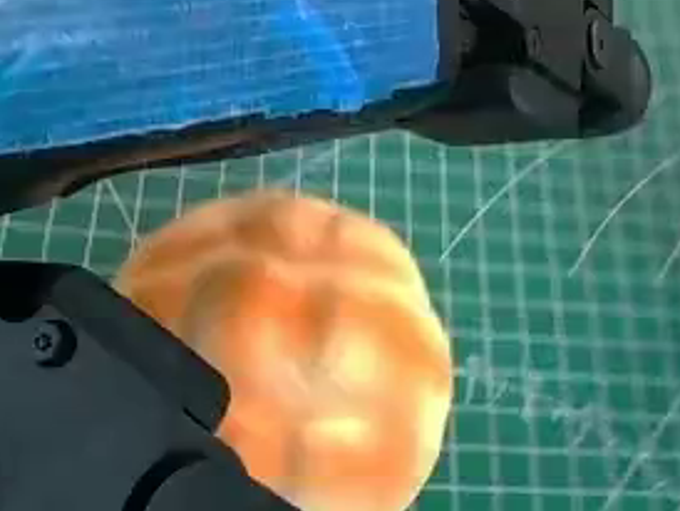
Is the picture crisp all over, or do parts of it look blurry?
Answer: Parts of it are blurry, especially the rounded item in the middle.
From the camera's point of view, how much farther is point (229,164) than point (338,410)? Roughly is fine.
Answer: About 0.08m
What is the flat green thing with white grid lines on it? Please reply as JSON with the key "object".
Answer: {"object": "cutting mat"}
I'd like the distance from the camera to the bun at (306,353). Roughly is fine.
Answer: About 0.17m
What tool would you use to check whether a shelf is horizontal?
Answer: A spirit level
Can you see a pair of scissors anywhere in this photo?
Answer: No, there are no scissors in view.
